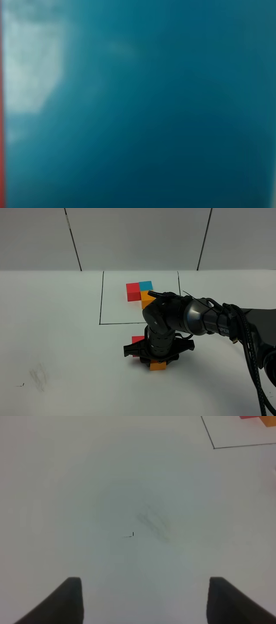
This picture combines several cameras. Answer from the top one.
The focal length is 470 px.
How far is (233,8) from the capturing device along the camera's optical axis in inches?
2.95

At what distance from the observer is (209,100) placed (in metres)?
0.08

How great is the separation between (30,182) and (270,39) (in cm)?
4.7

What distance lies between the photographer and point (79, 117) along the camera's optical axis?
0.08 metres

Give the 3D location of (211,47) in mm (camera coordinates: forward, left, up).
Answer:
(76, -12, 9)

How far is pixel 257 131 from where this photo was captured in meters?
0.08

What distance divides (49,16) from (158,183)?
0.111 ft

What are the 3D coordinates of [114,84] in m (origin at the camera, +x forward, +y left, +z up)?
(0.078, 0.004, 0.003)

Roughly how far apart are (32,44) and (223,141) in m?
0.04

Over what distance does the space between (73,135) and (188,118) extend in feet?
0.07

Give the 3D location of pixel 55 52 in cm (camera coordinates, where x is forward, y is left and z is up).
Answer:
(7.7, 1.4, 0.9)

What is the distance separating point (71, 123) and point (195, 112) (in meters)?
0.02

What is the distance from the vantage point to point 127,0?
0.07 meters

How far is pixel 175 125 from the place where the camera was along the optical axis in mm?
79

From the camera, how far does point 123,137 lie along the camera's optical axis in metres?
0.08

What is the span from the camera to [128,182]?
82 mm

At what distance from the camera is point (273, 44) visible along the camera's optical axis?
0.254 feet
